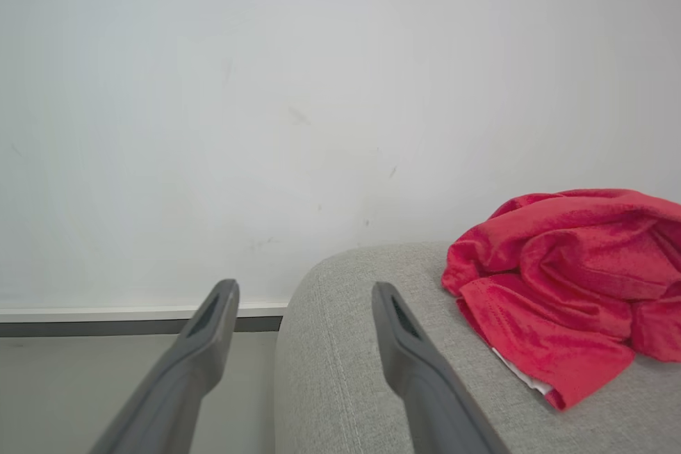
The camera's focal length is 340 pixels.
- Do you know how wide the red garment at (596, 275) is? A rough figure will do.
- Something like 6 inches.
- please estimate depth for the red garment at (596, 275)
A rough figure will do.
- Around 8 inches.
